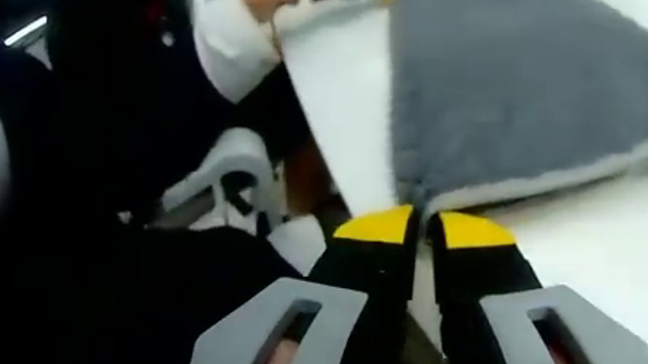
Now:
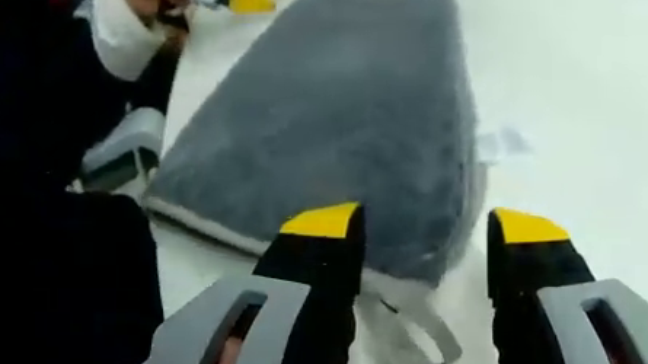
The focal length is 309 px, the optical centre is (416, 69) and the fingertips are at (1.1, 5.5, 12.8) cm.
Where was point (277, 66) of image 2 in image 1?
[440, 44]
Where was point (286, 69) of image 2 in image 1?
[452, 44]
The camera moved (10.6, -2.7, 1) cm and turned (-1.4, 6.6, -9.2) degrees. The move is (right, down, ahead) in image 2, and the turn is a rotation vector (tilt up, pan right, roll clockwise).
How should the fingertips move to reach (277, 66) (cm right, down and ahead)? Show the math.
Match in image 1: (440, 44)
Lens distortion: too large to triangulate
Estimated depth ≈ 22.3 cm
Right of the camera ≈ -10.8 cm
Down from the camera ≈ -0.2 cm
Offset = (right, down, depth) - fingertips = (-10.8, -0.2, 22.3) - (1.1, 5.5, 12.8) = (-11.9, -5.7, 9.5) cm
If I closed now, would that point be between the fingertips? no
